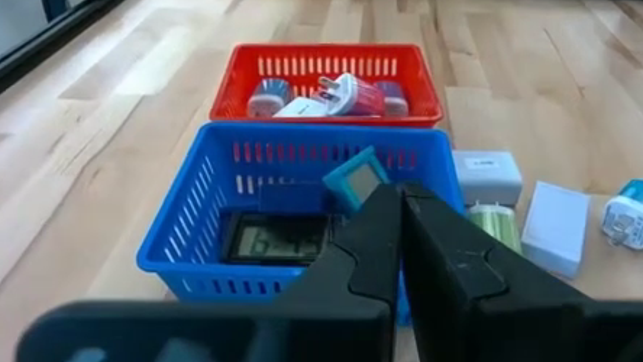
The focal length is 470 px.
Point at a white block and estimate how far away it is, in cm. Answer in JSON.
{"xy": [487, 173], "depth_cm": 31.4}
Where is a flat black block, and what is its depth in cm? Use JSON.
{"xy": [270, 243], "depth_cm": 25.3}
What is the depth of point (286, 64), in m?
0.393
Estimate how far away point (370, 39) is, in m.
0.533
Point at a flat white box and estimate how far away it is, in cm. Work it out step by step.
Pixel: (556, 222)
Edges: (525, 221), (584, 238)
Size in the image = √((584 − 525)² + (238 − 221)²) = 61 px
Actual size ≈ 3.5 cm
Depth = focal length × actual size / size in the image = 470 × 3.5 / 61 = 27.0 cm
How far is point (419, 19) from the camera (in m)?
0.584
